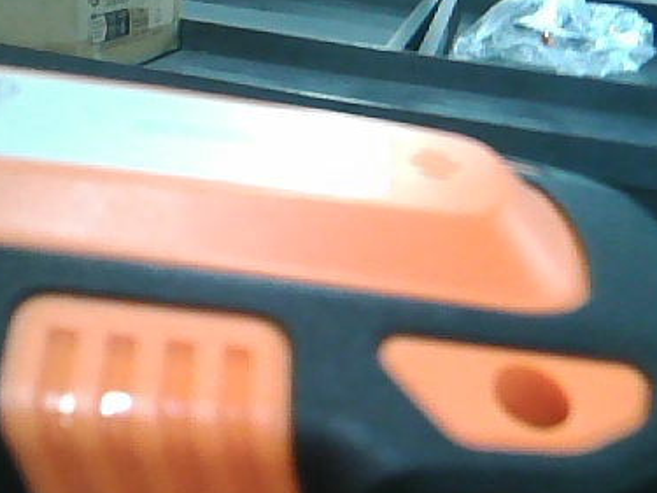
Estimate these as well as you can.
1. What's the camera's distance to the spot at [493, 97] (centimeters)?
Approximately 97.5 cm.
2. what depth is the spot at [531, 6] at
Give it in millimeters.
Looks like 1458 mm.
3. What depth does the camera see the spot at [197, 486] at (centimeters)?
Its depth is about 6.0 cm.
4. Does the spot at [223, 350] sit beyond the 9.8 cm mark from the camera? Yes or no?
No.
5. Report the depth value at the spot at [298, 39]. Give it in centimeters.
102.6 cm from the camera.
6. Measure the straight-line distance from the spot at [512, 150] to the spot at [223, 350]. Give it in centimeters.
Looks like 69.9 cm.
